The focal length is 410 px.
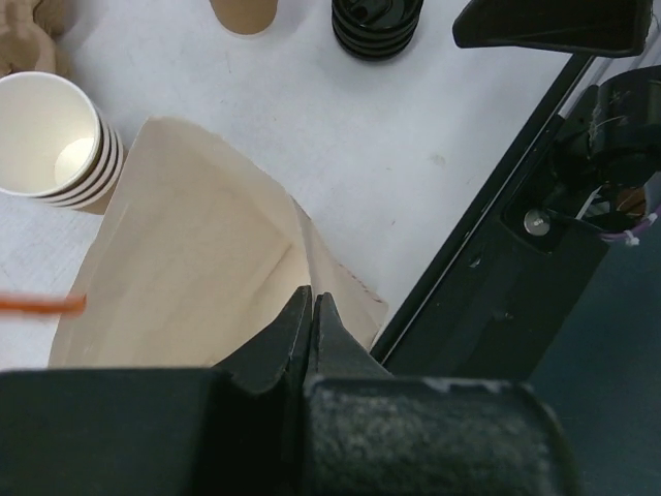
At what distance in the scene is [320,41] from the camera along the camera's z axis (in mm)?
438

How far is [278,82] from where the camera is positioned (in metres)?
0.43

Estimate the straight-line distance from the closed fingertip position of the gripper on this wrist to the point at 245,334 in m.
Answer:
0.23

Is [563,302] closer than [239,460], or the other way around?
[239,460]

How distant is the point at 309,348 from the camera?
0.300ft

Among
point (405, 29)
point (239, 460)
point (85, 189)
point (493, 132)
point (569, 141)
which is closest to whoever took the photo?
point (239, 460)

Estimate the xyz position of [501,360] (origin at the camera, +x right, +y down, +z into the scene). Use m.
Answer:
(0.181, 0.112, 0.422)

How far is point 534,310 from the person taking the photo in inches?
16.94

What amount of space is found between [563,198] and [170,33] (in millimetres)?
457

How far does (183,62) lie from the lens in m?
0.42

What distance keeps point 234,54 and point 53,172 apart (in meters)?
0.22

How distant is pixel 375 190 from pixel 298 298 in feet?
1.03

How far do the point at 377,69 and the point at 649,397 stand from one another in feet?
1.51

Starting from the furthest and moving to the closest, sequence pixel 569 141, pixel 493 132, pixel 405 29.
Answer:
pixel 493 132
pixel 569 141
pixel 405 29

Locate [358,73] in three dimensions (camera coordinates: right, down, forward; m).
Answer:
(0.033, -0.194, 0.439)

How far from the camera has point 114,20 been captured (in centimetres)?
41.9

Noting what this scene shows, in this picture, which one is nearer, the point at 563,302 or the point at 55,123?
the point at 55,123

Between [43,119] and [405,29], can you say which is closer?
[43,119]

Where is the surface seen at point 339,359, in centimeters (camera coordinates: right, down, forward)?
(0.2, 2.2, 8.4)

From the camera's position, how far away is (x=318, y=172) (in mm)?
424

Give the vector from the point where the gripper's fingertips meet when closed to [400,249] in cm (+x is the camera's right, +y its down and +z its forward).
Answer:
(8.0, -2.0, 27.5)

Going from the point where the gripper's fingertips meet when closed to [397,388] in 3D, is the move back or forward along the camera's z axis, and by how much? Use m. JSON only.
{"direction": "back", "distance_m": 0.117}

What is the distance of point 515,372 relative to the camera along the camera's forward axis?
0.42m

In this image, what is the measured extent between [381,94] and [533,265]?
0.25 meters

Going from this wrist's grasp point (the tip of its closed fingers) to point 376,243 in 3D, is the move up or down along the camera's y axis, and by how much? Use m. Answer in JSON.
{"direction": "up", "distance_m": 0.027}

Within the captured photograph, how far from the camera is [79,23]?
0.41 meters
